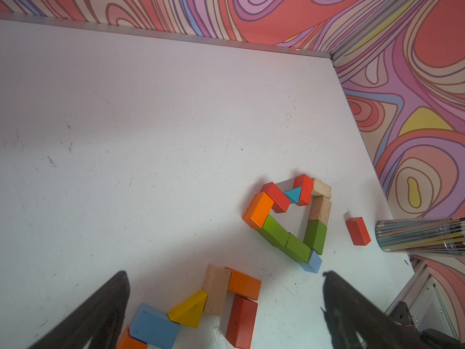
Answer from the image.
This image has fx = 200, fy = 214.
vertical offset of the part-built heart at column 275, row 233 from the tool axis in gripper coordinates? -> 0.176m down
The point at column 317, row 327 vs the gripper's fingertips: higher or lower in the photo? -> Lower
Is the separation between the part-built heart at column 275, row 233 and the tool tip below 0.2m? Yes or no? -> No
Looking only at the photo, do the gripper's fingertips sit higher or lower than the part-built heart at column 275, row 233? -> Lower
